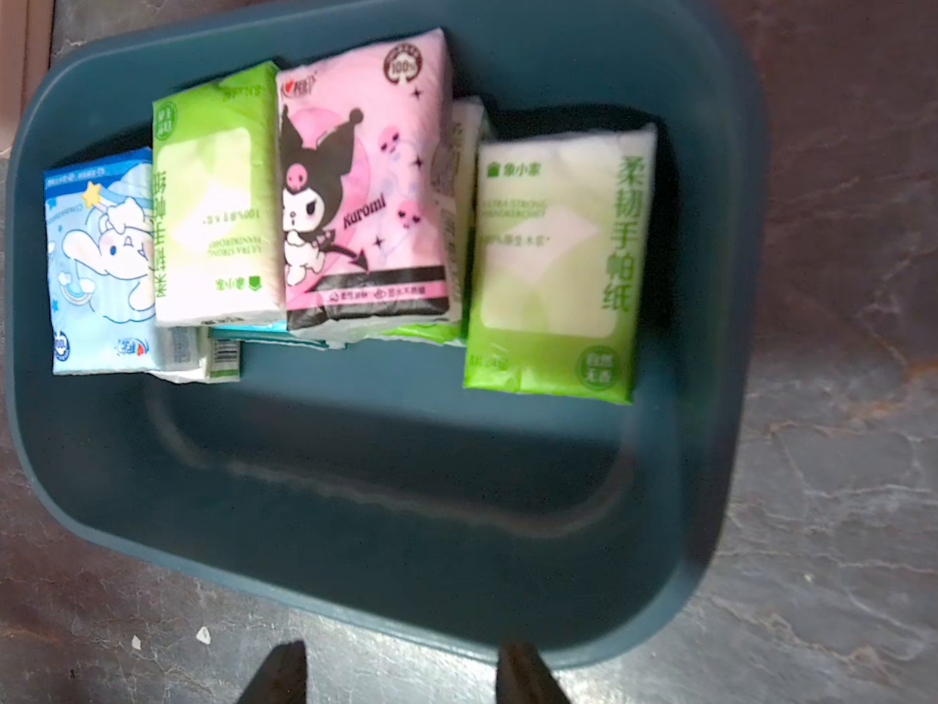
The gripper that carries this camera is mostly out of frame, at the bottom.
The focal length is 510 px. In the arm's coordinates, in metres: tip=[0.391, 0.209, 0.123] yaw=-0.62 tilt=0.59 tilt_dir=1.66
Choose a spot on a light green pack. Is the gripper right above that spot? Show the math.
Light green pack: at (562, 187)
Where the gripper would land: (503, 527)
Offset right in the picture ≈ 0.021 m
Offset up in the picture ≈ 0.103 m
Picture right, in the arm's axes = (cos(yaw), sin(yaw)) = (cos(-0.62), sin(-0.62)) = (0.814, -0.581)
Picture up, in the arm's axes = (-sin(yaw), cos(yaw)) = (0.581, 0.814)
Move = offset right × picture right + offset up × picture up = 0.021 × (0.814, -0.581) + 0.103 × (0.581, 0.814) = (0.077, 0.072) m
Goal = tip + move = (0.391, 0.209) + (0.077, 0.072) = (0.468, 0.281) m
Distance to move = √(0.077² + 0.072²) = 0.105 m
Lined up (within 0.02 m)? 0.105 ≥ 0.02, so no
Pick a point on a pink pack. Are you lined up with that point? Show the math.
Pink pack: at (360, 104)
Where the gripper would land: (503, 527)
Offset right in the picture ≈ -0.031 m
Offset up in the picture ≈ 0.123 m
Picture right, in the arm's axes = (cos(yaw), sin(yaw)) = (cos(-0.62), sin(-0.62)) = (0.814, -0.581)
Picture up, in the arm's axes = (-sin(yaw), cos(yaw)) = (0.581, 0.814)
Move = offset right × picture right + offset up × picture up = -0.031 × (0.814, -0.581) + 0.123 × (0.581, 0.814) = (0.046, 0.118) m
Goal = tip + move = (0.391, 0.209) + (0.046, 0.118) = (0.437, 0.327) m
Distance to move = √(0.046² + 0.118²) = 0.127 m
Lined up (within 0.02 m)? 0.127 ≥ 0.02, so no
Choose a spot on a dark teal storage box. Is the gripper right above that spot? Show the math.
Dark teal storage box: at (456, 518)
Where the gripper would land: (503, 527)
Offset right in the picture ≈ -0.019 m
Offset up in the picture ≈ 0.000 m
Picture right, in the arm's axes = (cos(yaw), sin(yaw)) = (cos(-0.62), sin(-0.62)) = (0.814, -0.581)
Picture up, in the arm's axes = (-sin(yaw), cos(yaw)) = (0.581, 0.814)
Move = offset right × picture right + offset up × picture up = -0.019 × (0.814, -0.581) + 0.000 × (0.581, 0.814) = (-0.015, 0.011) m
Goal = tip + move = (0.391, 0.209) + (-0.015, 0.011) = (0.376, 0.220) m
Distance to move = √((-0.015)² + 0.011²) = 0.019 m
Lined up (within 0.02 m)? 0.019 < 0.02, so yes
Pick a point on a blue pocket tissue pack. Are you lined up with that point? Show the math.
Blue pocket tissue pack: at (97, 196)
Where the gripper would land: (503, 527)
Offset right in the picture ≈ -0.136 m
Offset up in the picture ≈ 0.110 m
Picture right, in the arm's axes = (cos(yaw), sin(yaw)) = (cos(-0.62), sin(-0.62)) = (0.814, -0.581)
Picture up, in the arm's axes = (-sin(yaw), cos(yaw)) = (0.581, 0.814)
Move = offset right × picture right + offset up × picture up = -0.136 × (0.814, -0.581) + 0.110 × (0.581, 0.814) = (-0.047, 0.169) m
Goal = tip + move = (0.391, 0.209) + (-0.047, 0.169) = (0.344, 0.378) m
Distance to move = √((-0.047)² + 0.169²) = 0.175 m
Lined up (within 0.02 m)? 0.175 ≥ 0.02, so no
